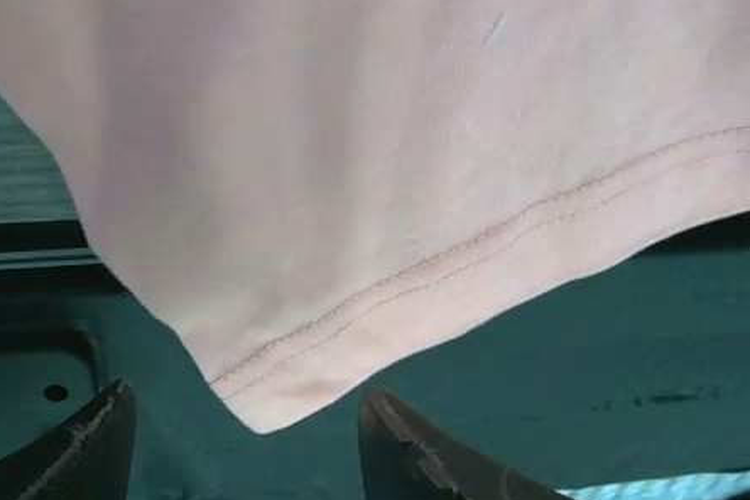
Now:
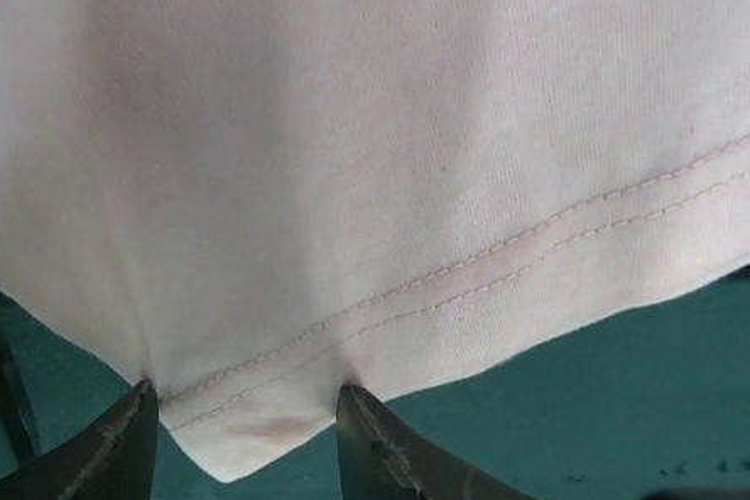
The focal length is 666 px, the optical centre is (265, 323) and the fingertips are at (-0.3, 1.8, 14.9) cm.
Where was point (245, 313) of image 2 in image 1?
[298, 295]
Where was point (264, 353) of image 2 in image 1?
[305, 325]
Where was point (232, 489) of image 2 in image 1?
[269, 441]
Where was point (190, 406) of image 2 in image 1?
[243, 375]
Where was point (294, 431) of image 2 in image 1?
[324, 392]
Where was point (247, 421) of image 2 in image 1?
[288, 384]
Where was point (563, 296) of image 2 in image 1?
[525, 272]
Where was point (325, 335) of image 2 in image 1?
[352, 308]
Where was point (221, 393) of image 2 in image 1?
[269, 361]
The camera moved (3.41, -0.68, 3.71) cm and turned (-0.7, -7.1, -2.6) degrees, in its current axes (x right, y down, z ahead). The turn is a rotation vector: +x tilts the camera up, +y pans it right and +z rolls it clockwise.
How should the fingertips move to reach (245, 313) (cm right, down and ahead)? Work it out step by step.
Match in image 1: (298, 295)
Lens distortion: small
Corrected for the turn = (298, 295) rotated by (0.7, 7.1, 2.6) degrees = (383, 290)
Disparity in x = 383 - 245 = 138 px
Pixels from centre = 383 - 265 = 118 px
Depth = (focal length * move right - pixels from centre * move ahead) / disparity = (666 * 3.41 - 118 * 3.71) / 138 = (2271.06 - 437.78) / 138 = 1833.28 / 138 = 13.3 cm
Right of the camera = (x - centre x) * depth / focal length = (245 - 265) * 13.3 / 666 = -0.4 cm
Down from the camera = (y - centre y) * depth / focal length = (313 - 323) * 13.3 / 666 = -0.2 cm
Offset = (right, down, depth) - fingertips = (-0.4, -0.2, 13.3) - (-0.3, 1.8, 14.9) = (-0.1, -2.0, -1.6) cm
Between the fingers? no
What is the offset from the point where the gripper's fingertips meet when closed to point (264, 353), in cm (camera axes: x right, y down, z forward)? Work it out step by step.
Match in image 1: (305, 325)
Lens distortion: small
Corrected for the turn = (305, 325) rotated by (0.7, 7.1, 2.6) degrees = (389, 321)
Disparity in x = 389 - 264 = 125 px
Pixels from centre = 389 - 265 = 124 px
Depth = (focal length * move right - pixels from centre * move ahead) / disparity = (666 * 3.41 - 124 * 3.71) / 125 = (2271.06 - 460.04) / 125 = 1811.02 / 125 = 14.5 cm
Right of the camera = (x - centre x) * depth / focal length = (264 - 265) * 14.5 / 666 = 0.0 cm
Down from the camera = (y - centre y) * depth / focal length = (353 - 323) * 14.5 / 666 = 0.7 cm
Offset = (right, down, depth) - fingertips = (0.0, 0.7, 14.5) - (-0.3, 1.8, 14.9) = (0.3, -1.1, -0.4) cm
Between the fingers? maybe
